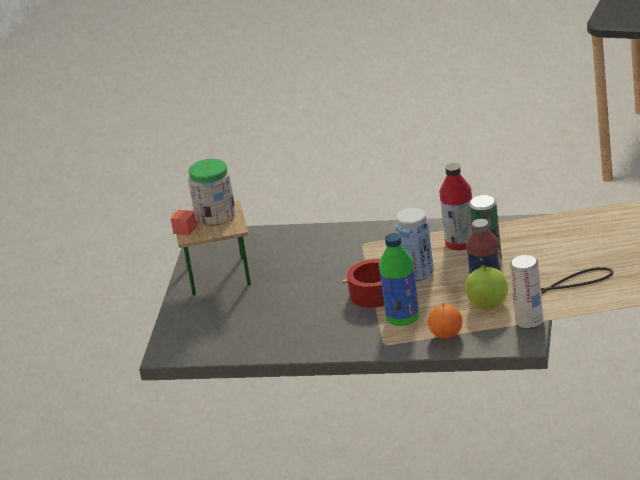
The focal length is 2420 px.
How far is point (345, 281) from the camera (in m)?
4.740
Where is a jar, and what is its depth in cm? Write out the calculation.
Location: (211, 192)
Edge pixels: (206, 159), (216, 224)
Apparent size = √((216 - 206)² + (224 - 159)²) = 66 px
Physical size ≈ 12.9 cm
Depth = focal length × physical size / apparent size = 2420 × 12.9 / 66 = 473.0 cm
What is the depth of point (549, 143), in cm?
668.1
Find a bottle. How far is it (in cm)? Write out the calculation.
Location: (398, 283)
Edge pixels: (381, 281), (414, 277)
Apparent size = √((414 - 381)² + (281 - 277)²) = 33 px
Physical size ≈ 6.4 cm
Depth = focal length × physical size / apparent size = 2420 × 6.4 / 33 = 469.3 cm
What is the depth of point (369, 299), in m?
4.639
